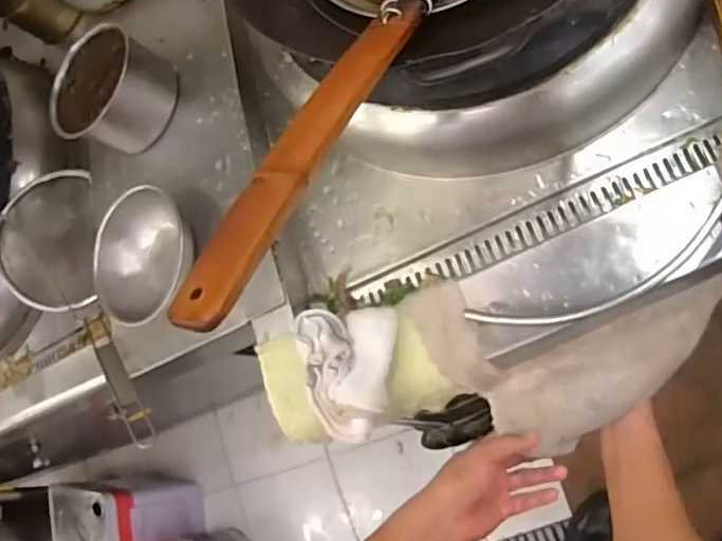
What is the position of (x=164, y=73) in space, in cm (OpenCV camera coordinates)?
(-27.7, -26.1, 83.4)

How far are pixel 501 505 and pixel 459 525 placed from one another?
0.061 m

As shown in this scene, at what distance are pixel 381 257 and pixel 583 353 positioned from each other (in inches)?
9.37

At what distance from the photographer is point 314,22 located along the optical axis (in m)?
0.590

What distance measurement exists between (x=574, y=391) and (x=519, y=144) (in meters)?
0.257

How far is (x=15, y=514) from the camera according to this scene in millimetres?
1550

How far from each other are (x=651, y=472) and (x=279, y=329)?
39.8 centimetres

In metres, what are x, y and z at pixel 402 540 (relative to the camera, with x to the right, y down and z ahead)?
(0.027, 0.217, 0.490)

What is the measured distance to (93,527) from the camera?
1472 mm

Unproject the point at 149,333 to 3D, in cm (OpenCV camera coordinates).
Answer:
(-26.4, 8.0, 77.3)

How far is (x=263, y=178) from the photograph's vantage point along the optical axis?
0.414m

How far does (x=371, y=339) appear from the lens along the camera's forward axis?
1.944 feet

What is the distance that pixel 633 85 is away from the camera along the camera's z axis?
0.574 meters

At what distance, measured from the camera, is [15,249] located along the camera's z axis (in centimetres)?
90.3

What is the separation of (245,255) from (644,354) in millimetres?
396

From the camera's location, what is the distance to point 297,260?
749 millimetres

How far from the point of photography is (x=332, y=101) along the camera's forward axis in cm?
44.7
